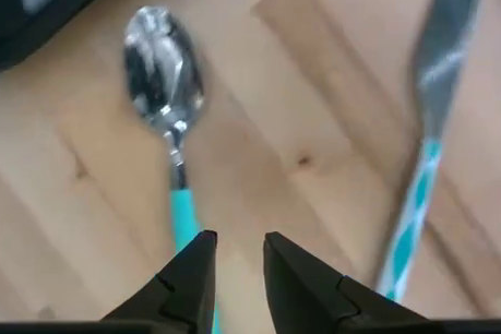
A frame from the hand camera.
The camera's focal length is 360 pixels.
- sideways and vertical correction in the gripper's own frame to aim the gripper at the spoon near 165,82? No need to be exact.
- It's 3 centimeters left and 4 centimeters up in the gripper's frame.
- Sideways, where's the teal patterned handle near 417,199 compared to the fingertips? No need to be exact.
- 8 centimeters right, more or less.
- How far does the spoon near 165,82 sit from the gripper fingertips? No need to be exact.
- Approximately 10 centimeters.
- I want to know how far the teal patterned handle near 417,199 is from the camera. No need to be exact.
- 16 centimeters, roughly.
